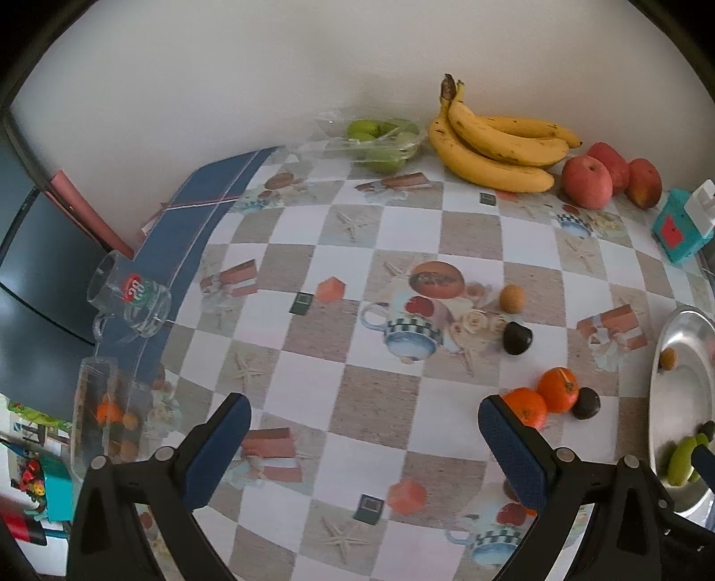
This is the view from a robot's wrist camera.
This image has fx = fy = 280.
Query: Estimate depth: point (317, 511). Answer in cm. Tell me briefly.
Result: Measured from the camera, point (317, 511) is 19 cm away.
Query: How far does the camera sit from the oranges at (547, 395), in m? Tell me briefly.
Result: Seen from the camera, the oranges at (547, 395) lies at a depth of 0.17 m.
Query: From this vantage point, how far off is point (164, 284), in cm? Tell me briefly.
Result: The estimated depth of point (164, 284) from the camera is 35 cm.
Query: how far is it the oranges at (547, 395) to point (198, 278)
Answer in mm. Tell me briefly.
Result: As the crow flies, the oranges at (547, 395) to point (198, 278) is 421 mm.
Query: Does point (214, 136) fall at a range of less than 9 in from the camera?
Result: No
